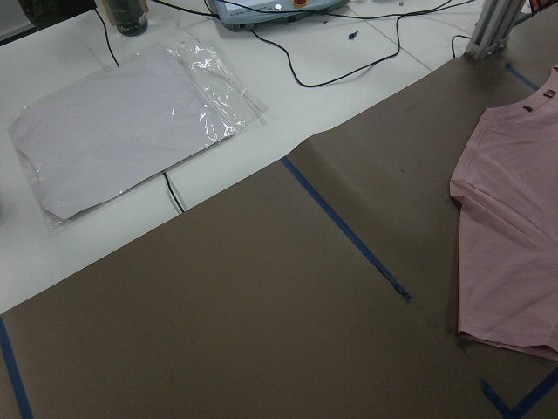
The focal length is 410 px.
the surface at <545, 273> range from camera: 47.2 cm
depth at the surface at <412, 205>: 52.6 cm
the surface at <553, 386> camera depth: 41.1 cm
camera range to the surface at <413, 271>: 48.0 cm
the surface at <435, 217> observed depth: 51.6 cm
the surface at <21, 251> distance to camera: 62.6 cm
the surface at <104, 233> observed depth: 63.8 cm
